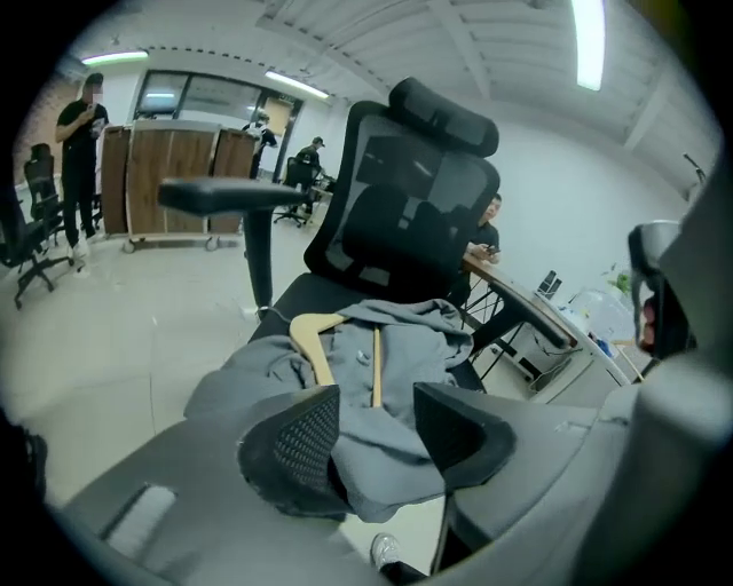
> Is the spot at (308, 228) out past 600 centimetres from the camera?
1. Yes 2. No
2. No
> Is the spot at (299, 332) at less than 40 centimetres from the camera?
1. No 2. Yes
2. Yes
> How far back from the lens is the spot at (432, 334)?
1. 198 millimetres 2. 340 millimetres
2. 340 millimetres
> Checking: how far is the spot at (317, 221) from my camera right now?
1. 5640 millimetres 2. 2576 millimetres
2. 2576 millimetres
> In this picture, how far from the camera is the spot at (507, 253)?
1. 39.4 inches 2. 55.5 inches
2. 55.5 inches
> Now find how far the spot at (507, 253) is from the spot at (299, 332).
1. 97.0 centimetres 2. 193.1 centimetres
2. 193.1 centimetres
